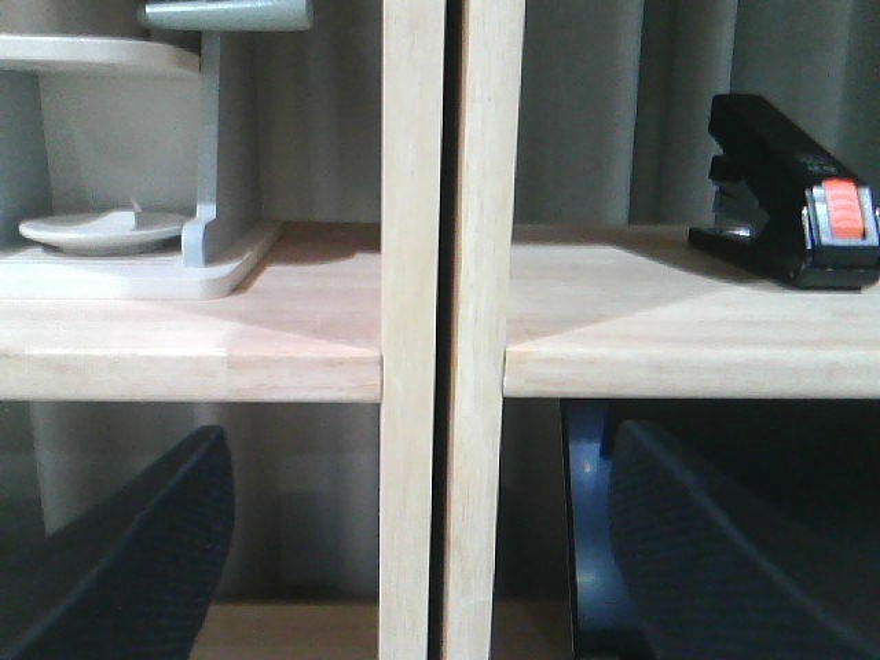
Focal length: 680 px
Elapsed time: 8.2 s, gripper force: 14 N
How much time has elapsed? The elapsed time is 8.2 s.
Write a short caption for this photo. Light wooden shelves with a black stapler
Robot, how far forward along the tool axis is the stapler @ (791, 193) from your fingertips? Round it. Approx. 24cm.
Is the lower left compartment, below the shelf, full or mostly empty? The part of it that can be seen looks mostly empty.
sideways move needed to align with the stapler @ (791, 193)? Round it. Right by 19cm.
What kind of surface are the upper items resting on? They are resting on light-coloured wooden shelves.
